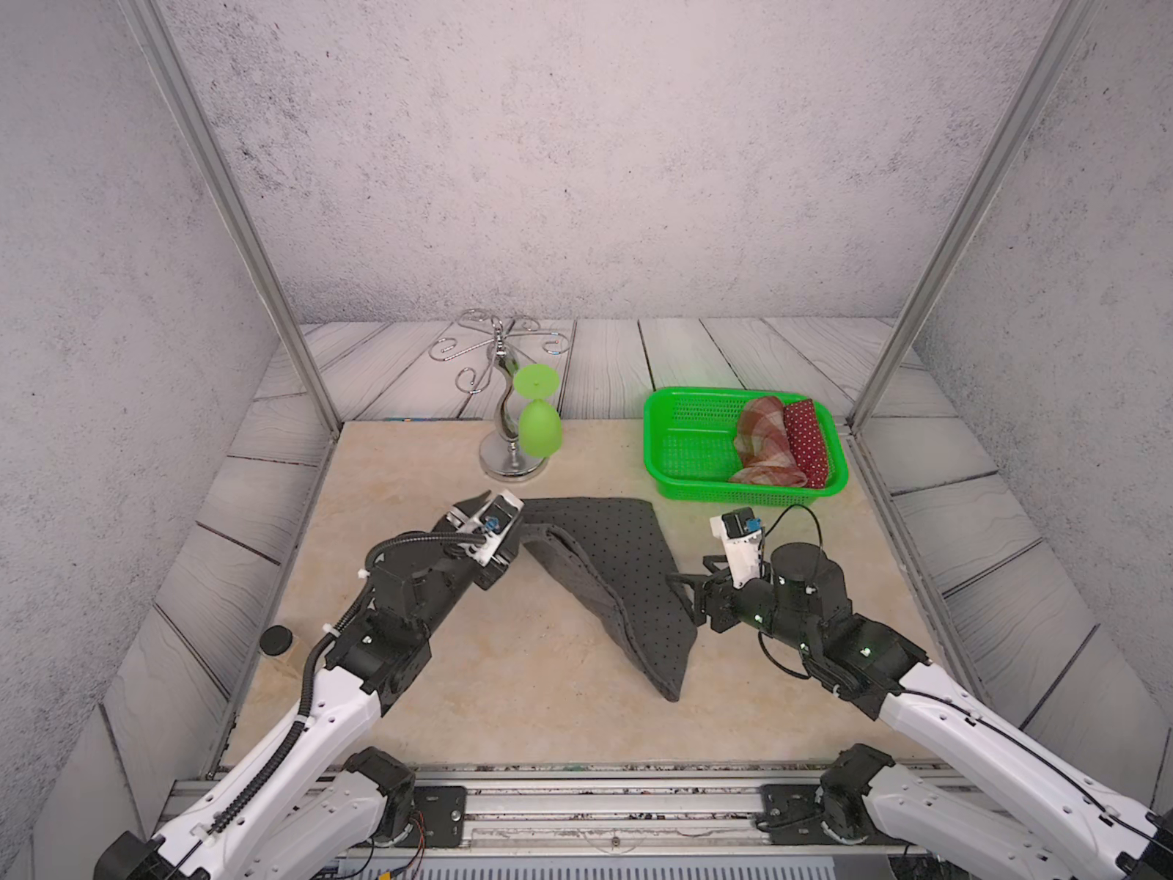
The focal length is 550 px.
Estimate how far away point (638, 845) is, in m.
0.728
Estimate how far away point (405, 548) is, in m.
0.563
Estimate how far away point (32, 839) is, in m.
0.568
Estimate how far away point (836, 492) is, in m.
1.001
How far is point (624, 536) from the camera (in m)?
1.014
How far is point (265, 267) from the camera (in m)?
0.963
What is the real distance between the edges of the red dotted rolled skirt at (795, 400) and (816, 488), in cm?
20.7
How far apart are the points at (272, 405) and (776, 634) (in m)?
0.935
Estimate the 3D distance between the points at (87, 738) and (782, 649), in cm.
94.1
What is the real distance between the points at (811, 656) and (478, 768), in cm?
51.4
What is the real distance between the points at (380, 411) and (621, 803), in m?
0.916
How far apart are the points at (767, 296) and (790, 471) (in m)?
0.335
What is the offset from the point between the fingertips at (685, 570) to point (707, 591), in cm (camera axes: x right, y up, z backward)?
0.7, -0.8, 9.4
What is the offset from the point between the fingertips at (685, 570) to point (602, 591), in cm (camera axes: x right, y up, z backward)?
-11.3, -3.4, -1.9
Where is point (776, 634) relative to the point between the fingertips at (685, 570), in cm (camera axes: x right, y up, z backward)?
7.5, -4.7, 13.5
